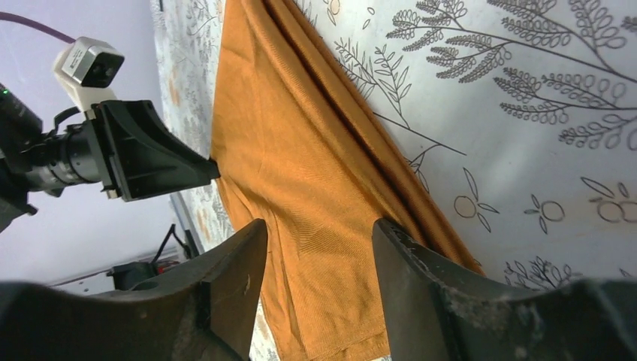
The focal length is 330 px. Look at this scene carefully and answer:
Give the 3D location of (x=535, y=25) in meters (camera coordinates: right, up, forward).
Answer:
(0.057, 0.042, 0.085)

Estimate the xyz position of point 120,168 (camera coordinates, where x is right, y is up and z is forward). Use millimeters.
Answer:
(-199, 15, 320)

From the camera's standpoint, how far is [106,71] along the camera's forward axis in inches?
13.03

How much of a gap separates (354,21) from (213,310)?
5.01 inches

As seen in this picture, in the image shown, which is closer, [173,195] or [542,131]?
[542,131]

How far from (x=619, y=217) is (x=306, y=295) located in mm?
185

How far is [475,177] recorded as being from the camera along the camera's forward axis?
0.109 m

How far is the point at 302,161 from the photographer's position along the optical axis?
19.7 cm

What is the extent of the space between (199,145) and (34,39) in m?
0.376

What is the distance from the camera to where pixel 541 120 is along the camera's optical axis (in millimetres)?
89

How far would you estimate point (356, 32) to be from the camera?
142 millimetres

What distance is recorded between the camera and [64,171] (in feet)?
1.088

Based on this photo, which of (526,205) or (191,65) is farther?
(191,65)

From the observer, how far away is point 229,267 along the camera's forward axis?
0.300 ft

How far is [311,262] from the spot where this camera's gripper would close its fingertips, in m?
0.071

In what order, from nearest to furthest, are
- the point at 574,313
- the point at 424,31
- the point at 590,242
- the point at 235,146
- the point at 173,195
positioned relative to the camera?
the point at 574,313
the point at 590,242
the point at 424,31
the point at 235,146
the point at 173,195

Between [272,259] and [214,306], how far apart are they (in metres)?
0.197

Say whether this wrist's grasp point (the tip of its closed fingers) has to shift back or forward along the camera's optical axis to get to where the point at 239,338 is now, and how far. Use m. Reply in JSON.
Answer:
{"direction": "back", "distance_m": 0.048}

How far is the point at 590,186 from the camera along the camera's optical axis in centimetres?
8.2

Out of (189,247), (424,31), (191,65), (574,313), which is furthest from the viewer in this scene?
(189,247)

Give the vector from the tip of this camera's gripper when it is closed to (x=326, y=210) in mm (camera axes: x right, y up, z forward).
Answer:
(4, 4, 35)

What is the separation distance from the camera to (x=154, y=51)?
0.636 m

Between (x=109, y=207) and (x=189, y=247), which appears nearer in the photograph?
(x=189, y=247)

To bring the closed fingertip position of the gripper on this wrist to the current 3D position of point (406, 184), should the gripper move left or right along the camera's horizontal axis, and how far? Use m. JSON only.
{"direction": "right", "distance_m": 0.035}

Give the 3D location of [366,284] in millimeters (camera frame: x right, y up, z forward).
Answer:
(23, -52, 170)

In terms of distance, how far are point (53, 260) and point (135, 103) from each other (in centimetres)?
67.0

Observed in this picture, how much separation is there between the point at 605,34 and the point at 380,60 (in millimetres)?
75
